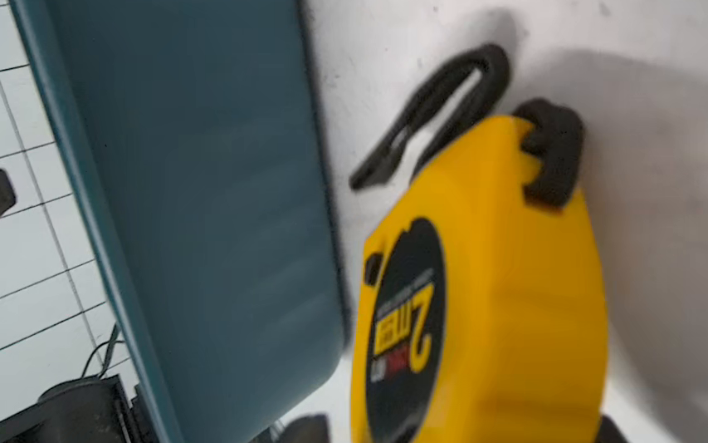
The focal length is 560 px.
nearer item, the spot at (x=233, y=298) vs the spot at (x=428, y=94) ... the spot at (x=428, y=94)
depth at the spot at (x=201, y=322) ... 17 centimeters
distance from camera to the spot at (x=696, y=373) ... 8 centimeters
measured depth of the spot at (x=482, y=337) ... 7 centimeters
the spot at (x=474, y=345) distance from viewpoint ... 7 centimeters
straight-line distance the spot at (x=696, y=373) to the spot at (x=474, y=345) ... 4 centimeters
